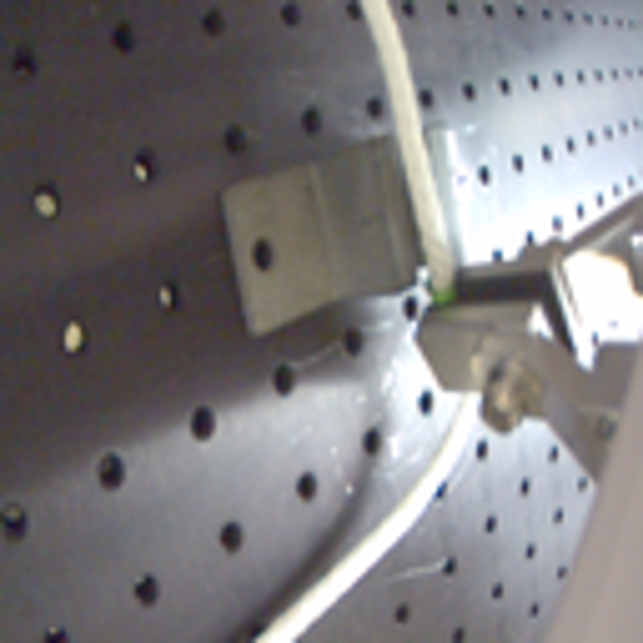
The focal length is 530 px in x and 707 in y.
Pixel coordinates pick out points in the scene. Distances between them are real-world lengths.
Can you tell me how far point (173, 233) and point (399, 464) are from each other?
9.1 cm

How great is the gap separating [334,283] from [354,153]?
3.0 centimetres

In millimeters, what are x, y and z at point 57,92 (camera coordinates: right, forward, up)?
(-62, 107, 41)

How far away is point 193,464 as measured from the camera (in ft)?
0.423

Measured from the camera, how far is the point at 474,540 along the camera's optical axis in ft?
0.633

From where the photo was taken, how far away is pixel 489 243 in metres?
0.195

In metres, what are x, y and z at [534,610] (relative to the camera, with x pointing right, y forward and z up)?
(0.100, 0.227, -0.103)

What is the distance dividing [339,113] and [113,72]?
0.067 m

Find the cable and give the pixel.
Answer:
(404, 113)

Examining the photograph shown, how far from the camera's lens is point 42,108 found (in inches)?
4.15

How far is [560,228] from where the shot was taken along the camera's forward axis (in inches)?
9.04

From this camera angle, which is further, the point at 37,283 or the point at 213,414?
the point at 213,414

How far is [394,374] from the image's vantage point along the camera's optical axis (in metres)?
0.167

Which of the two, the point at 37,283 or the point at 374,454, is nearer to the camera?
the point at 37,283

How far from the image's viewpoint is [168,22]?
0.123 metres

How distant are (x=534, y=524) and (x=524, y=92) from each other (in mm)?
144

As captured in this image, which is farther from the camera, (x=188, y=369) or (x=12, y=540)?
(x=188, y=369)

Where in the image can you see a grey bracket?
[329,233]

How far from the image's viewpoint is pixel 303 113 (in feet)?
0.499
